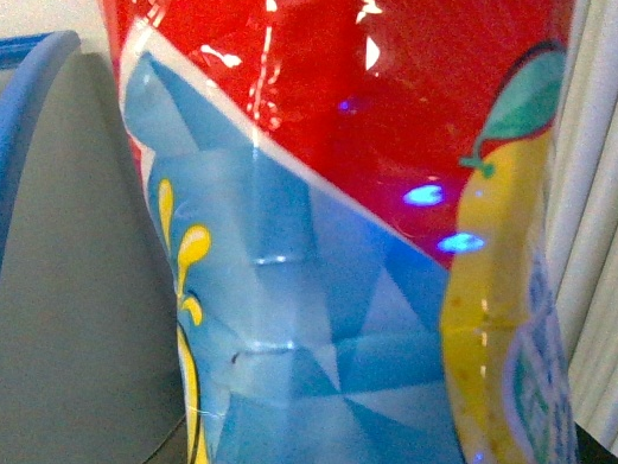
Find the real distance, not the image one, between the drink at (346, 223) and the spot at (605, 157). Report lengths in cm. 35.4
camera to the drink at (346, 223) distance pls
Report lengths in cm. 6.4
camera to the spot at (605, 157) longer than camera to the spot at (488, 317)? Yes
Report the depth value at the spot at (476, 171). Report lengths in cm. 6.6
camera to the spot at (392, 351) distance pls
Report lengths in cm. 6.2
